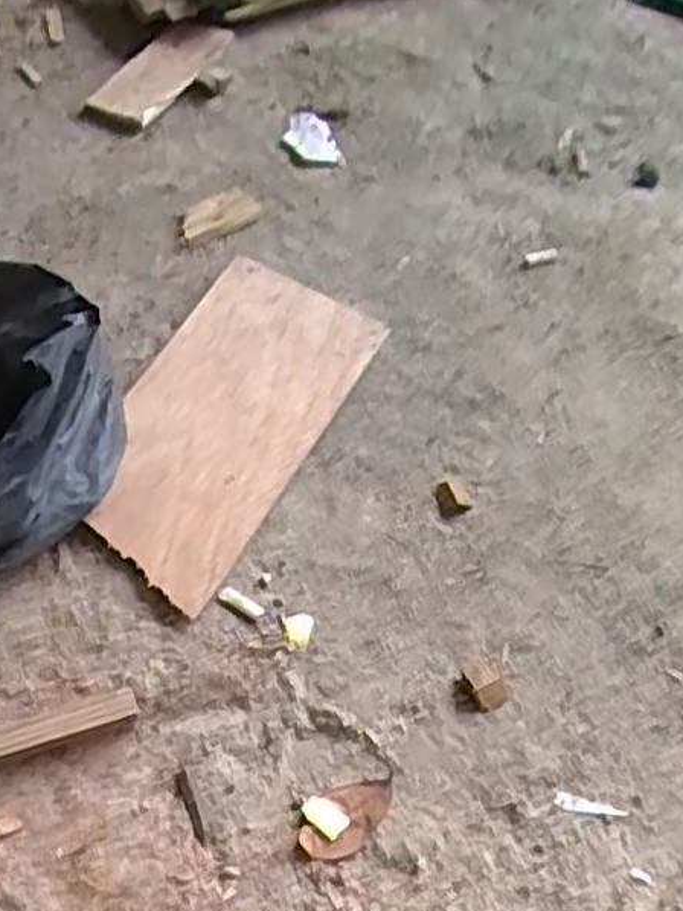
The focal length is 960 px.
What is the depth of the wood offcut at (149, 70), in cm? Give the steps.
Edge pixels: (83, 111), (232, 31)
True span ≈ 16.3 cm
Span in pixels = √((232 - 83)² + (111 - 31)²) = 169 px
Depth = focal length · true span / span in pixels = 960 · 16.3 / 169 = 92.6 cm
